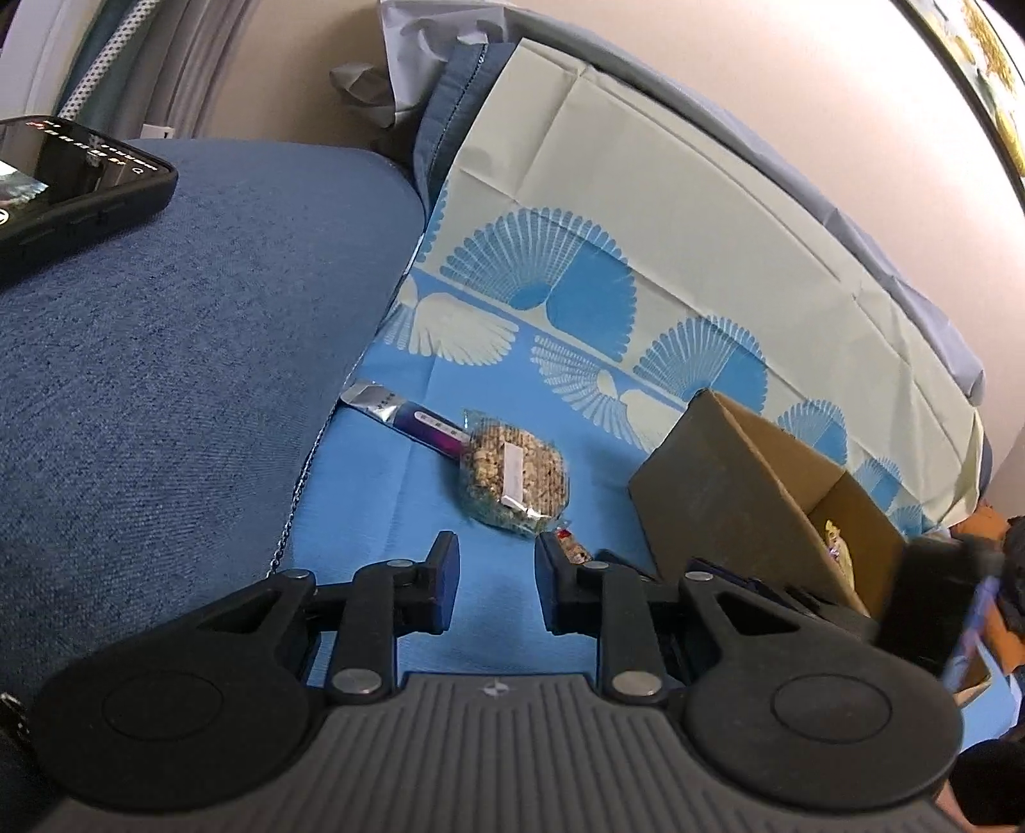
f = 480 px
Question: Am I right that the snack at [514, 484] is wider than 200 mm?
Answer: No.

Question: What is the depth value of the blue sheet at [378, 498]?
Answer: 30.6 cm.

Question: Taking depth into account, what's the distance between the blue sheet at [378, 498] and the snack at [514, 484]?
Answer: 9.2 cm.

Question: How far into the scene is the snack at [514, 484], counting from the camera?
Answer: 32.6 cm.

